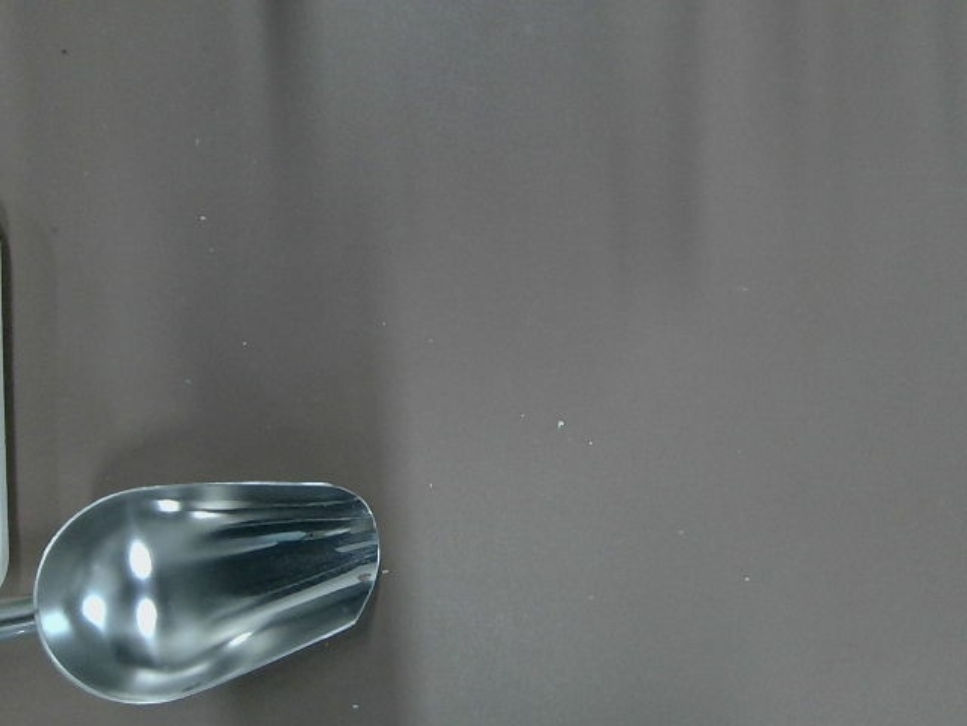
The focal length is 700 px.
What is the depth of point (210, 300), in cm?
34.4
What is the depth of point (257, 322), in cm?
34.4
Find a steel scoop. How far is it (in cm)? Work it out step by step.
Pixel: (213, 581)
Edges: (184, 484), (196, 693)
Span in pixels = √((196 - 184)² + (693 - 484)²) = 209 px
True span ≈ 9.5 cm
Distance = focal length × true span / span in pixels = 700 × 9.5 / 209 = 31.8 cm
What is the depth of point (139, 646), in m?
0.32
